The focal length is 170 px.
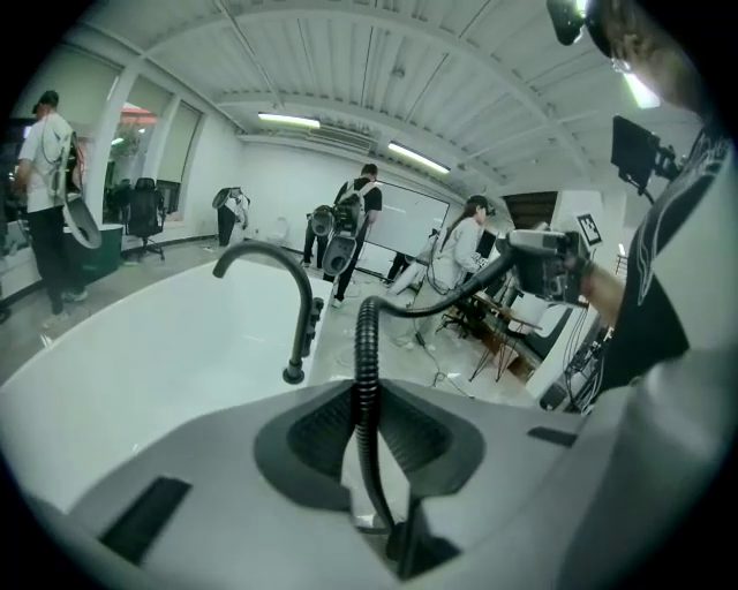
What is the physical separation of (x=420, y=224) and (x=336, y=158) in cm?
269.3

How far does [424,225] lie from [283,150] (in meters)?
3.649

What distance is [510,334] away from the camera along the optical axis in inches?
85.62

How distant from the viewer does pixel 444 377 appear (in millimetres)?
1451

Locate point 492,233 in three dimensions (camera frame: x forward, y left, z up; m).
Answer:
(3.956, -3.452, 1.693)

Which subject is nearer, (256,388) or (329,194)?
(256,388)

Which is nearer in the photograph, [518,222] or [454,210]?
[518,222]

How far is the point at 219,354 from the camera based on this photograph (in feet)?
2.520

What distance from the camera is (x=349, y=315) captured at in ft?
6.506

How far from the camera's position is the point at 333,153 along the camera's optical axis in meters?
3.188

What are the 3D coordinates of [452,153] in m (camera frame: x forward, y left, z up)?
(2.168, -1.400, 2.293)

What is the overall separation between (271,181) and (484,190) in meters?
4.674

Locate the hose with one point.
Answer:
(367, 347)

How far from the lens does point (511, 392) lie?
143.5 cm

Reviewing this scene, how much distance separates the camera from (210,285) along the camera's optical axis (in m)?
0.777

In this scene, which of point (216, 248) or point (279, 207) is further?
point (279, 207)

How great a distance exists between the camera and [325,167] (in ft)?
10.801

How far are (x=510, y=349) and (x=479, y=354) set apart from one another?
0.422 m
